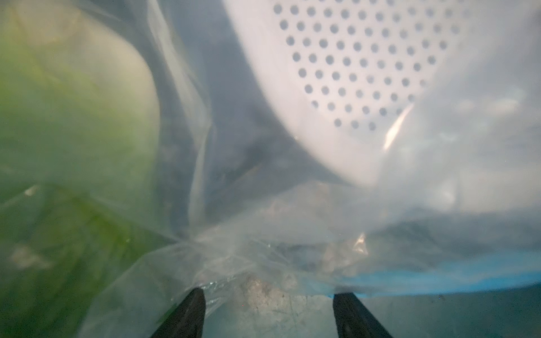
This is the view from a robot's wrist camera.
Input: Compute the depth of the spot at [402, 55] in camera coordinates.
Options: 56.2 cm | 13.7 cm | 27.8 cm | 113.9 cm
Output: 13.7 cm
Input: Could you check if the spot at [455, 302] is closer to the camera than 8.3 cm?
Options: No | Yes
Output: No
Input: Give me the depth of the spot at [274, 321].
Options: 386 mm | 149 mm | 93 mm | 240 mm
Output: 149 mm
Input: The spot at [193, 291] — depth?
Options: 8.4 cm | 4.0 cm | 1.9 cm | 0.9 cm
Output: 8.4 cm
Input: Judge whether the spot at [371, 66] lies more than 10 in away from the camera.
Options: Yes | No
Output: No
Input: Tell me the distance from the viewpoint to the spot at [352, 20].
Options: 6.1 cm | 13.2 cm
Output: 13.2 cm
